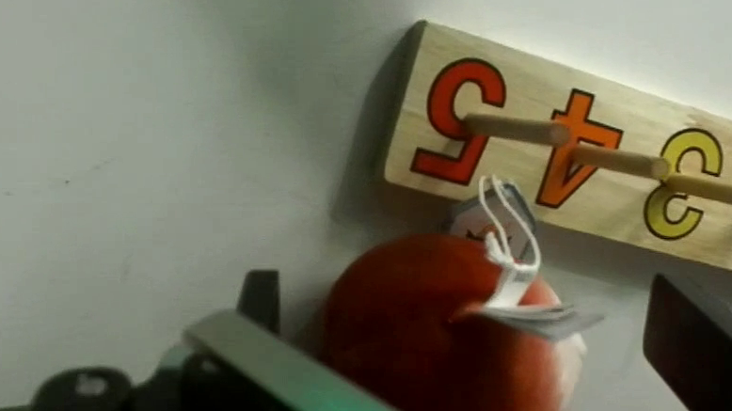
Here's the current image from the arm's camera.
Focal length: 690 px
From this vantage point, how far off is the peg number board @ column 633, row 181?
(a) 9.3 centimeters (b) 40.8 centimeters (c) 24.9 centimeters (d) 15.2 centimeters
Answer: (c)
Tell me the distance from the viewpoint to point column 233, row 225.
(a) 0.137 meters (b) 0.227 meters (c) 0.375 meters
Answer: (b)
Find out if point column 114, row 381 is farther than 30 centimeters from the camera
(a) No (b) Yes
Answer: (a)
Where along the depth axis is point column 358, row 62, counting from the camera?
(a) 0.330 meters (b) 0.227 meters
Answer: (b)
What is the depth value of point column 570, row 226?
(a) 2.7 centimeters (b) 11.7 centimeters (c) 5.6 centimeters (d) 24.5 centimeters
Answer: (d)
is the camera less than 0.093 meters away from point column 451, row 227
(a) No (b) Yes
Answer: (a)
